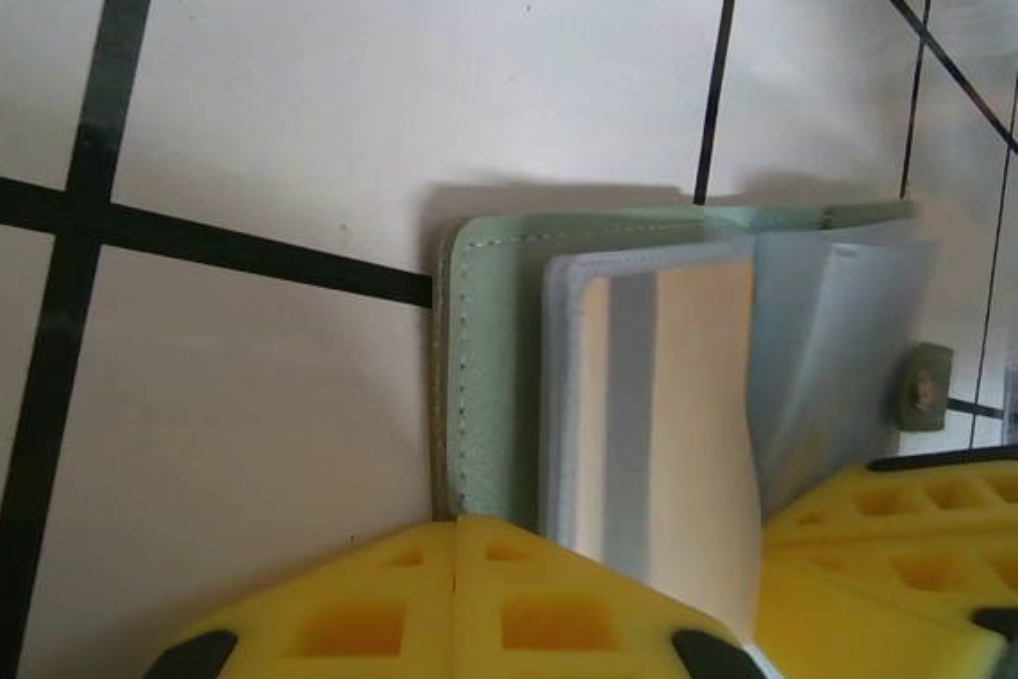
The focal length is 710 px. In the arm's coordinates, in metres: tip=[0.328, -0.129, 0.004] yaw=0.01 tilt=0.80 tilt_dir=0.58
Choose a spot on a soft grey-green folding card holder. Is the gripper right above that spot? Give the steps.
Soft grey-green folding card holder: pixel (492, 261)
Going straight down, the gripper lands at: (448, 548)
Gap right in the picture ≈ 0.005 m
Gap up in the picture ≈ 0.039 m
Picture right, in the arm's axes = (cos(yaw), sin(yaw)) = (cos(0.01), sin(0.01)) = (1.000, 0.010)
Picture up, in the arm's axes = (-sin(yaw), cos(yaw)) = (-0.010, 1.000)
Move = gap right × picture right + gap up × picture up = 0.005 × (1.000, 0.010) + 0.039 × (-0.010, 1.000) = (0.005, 0.039) m
New position = tip + move = (0.328, -0.129) + (0.005, 0.039) = (0.333, -0.090) m
Distance to move = √(0.005² + 0.039²) = 0.039 m
Lined up (within 0.02 m)? 0.039 ≥ 0.02, so no
